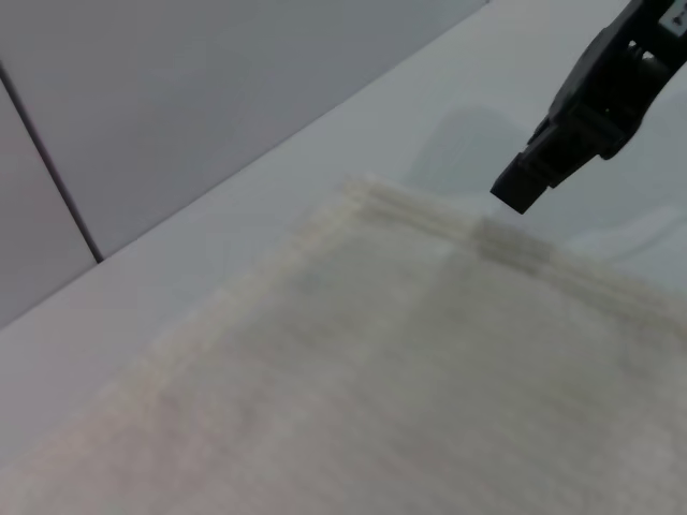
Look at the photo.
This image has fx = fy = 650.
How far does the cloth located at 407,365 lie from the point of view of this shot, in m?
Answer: ~0.300 metres
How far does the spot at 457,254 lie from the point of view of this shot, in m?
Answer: ~0.350 metres
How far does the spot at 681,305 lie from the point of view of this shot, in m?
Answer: ~0.300 metres
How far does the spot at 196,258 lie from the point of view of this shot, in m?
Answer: ~0.389 metres
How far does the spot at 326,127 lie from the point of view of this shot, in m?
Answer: ~0.480 metres
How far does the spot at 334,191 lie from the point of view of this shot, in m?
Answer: ~0.416 metres
